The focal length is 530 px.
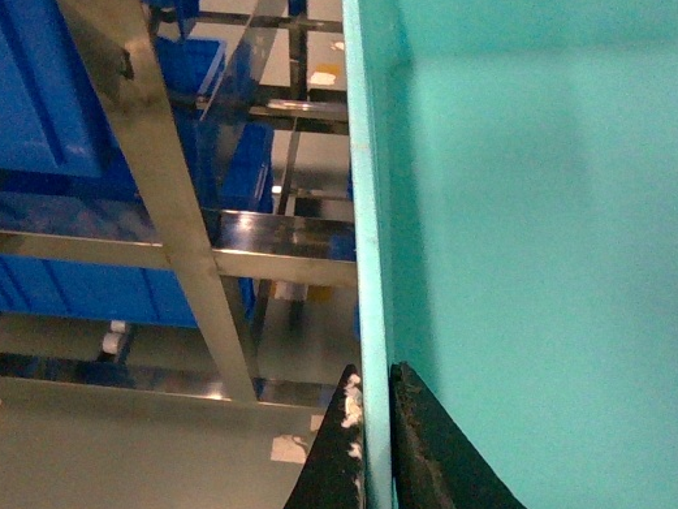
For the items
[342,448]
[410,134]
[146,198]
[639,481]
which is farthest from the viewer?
[146,198]

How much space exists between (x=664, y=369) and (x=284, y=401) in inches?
24.86

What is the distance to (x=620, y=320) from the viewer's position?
0.185 meters

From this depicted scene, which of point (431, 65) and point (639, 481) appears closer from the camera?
point (639, 481)

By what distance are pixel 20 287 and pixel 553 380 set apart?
84.1 cm

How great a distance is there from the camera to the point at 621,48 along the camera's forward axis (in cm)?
22.0

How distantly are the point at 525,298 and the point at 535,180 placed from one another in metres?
0.049

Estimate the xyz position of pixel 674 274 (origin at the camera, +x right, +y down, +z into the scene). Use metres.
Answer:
(0.121, 0.007, 0.190)

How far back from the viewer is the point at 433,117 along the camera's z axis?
222 millimetres

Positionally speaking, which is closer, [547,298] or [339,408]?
[339,408]

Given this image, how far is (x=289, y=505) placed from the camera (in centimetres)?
6.6

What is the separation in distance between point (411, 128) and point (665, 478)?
154 mm

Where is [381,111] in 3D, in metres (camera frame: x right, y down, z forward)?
(0.018, -0.061, 0.224)

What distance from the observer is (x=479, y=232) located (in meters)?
0.202

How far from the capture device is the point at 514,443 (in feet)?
0.564

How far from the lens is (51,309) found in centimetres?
82.6

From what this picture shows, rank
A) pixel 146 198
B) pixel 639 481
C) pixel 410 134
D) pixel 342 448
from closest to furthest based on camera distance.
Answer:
pixel 342 448
pixel 639 481
pixel 410 134
pixel 146 198

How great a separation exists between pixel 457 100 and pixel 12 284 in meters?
0.804

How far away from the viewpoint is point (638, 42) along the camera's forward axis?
217 mm

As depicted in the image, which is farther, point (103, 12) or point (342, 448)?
point (103, 12)

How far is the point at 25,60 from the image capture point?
344mm

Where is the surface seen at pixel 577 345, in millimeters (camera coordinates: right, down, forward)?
(83, 32, 183)

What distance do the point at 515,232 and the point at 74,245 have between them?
0.341 metres
